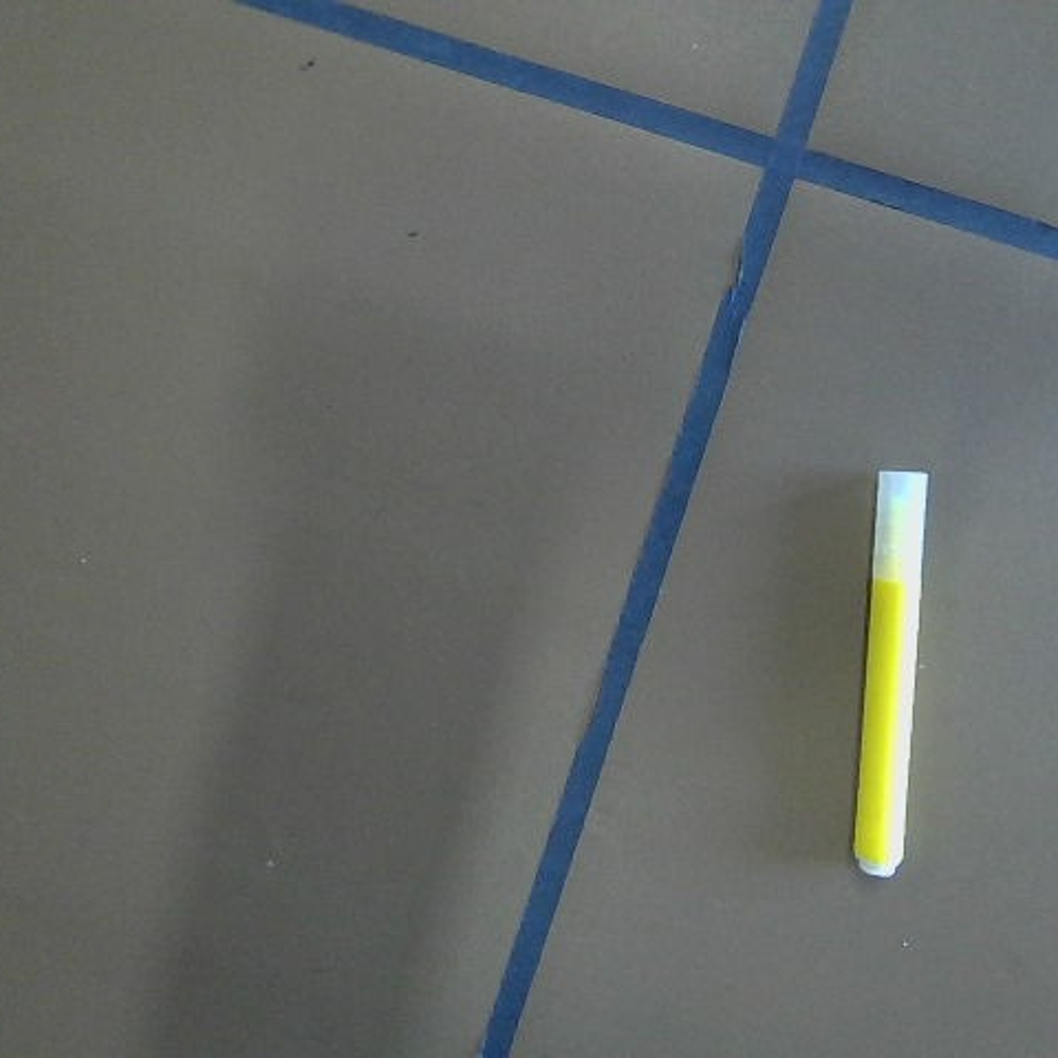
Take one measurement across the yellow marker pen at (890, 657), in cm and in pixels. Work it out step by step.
Real size: about 13.3 cm
Endpoints: (877, 876), (902, 473)
Size in the image = sqrt((902 - 877)^2 + (876 - 473)^2) = 404 px
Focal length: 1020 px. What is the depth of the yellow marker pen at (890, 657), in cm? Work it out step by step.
Distance = focal length * real size / size in the image = 1020 * 13.3 / 404 = 33.6 cm
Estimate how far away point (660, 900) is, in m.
0.35
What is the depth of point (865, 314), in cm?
33.6
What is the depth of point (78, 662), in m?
0.35
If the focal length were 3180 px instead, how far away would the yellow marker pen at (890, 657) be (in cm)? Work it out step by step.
Distance = focal length * real size / size in the image = 3180 * 13.3 / 404 = 104.7 cm
